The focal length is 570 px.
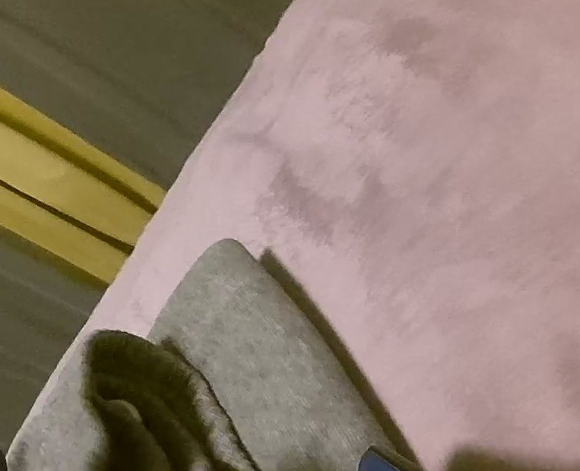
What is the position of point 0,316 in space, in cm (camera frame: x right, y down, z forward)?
(-60.8, 16.0, 107.9)

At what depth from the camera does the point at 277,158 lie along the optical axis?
0.35 metres

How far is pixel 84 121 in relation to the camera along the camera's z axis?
3.505ft

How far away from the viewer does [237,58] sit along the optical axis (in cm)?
113.8

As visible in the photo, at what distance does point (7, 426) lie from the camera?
3.731 ft

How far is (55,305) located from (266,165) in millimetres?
909

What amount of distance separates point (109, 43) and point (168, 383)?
0.97 m

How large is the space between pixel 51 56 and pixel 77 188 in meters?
0.28

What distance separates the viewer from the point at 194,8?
3.559ft

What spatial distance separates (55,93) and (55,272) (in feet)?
1.21

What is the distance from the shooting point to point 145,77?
3.569 feet

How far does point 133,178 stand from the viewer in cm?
112.7

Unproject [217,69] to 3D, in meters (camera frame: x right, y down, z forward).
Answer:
(-0.138, -0.344, 1.130)

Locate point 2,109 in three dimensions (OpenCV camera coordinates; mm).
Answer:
(-550, -267, 1002)

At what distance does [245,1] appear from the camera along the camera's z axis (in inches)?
43.79

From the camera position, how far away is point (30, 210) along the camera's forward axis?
1.04 metres
